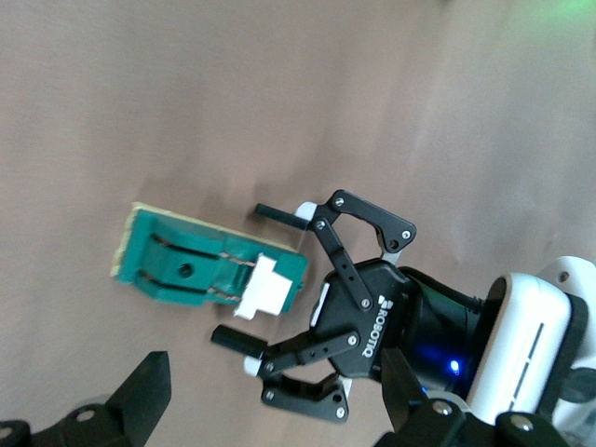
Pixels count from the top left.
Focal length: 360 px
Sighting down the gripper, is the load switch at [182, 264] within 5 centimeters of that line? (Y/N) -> N
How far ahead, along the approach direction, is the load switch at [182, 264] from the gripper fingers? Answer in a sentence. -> The along-axis distance from the fingertips to the load switch at [182, 264] works out to 3.8 centimeters.
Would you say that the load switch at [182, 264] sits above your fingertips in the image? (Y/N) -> Y.
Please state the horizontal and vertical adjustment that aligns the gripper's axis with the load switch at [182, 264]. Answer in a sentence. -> The in-plane displacement from the gripper axis to the load switch at [182, 264] amounts to 5.3 centimeters left and 3.4 centimeters up.
